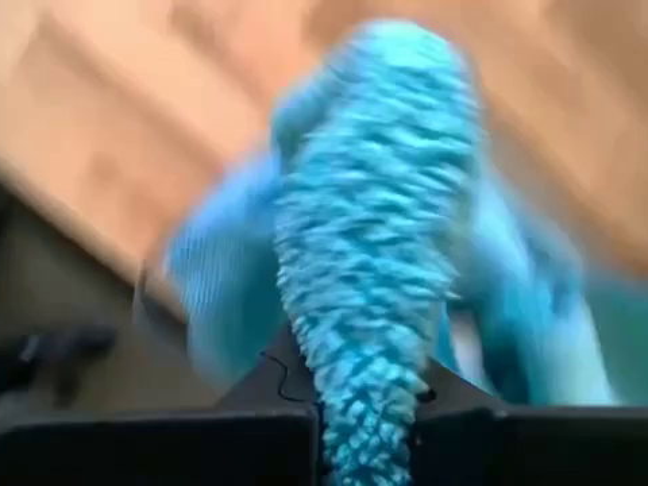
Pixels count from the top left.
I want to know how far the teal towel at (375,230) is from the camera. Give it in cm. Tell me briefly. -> Estimated at 7.5 cm.
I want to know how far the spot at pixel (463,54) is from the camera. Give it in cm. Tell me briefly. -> Estimated at 26.4 cm.
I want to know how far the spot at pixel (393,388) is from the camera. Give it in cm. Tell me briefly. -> Estimated at 6.5 cm.
